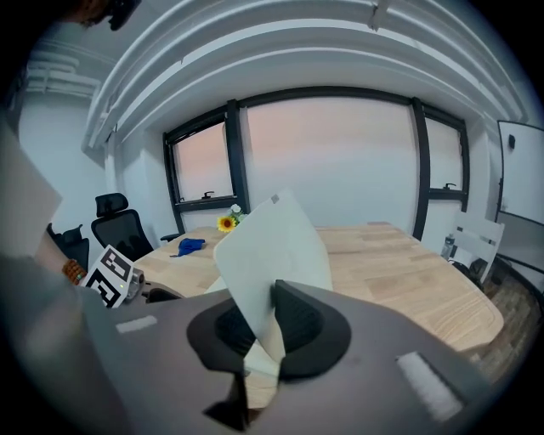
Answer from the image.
Q1. i need the depth for the surface at x=363, y=149
Use inches.
A1. roughly 33 in

Q2. Let me check the distance from the surface at x=217, y=193 to the surface at x=223, y=210. Use inches.
A2. roughly 7 in

Q3. whether the surface at x=228, y=105 is farther from the viewer than the surface at x=376, y=246
A3. yep

Q4. how far away is the surface at x=350, y=193 from the camera in this shot
Use inches.
A4. roughly 38 in

Q5. Can you tell how far the surface at x=153, y=220 is from the camera (inches)?
A5. roughly 41 in

Q6. what is distance of the surface at x=223, y=210 to the camera
Use inches.
A6. roughly 47 in

Q7. What's the distance to the surface at x=217, y=193 from the camera position (inches)?
A7. roughly 47 in

Q8. What's the as-the-crow-flies distance from the surface at x=363, y=149 to the surface at x=350, y=193 (inches)?
A8. roughly 15 in

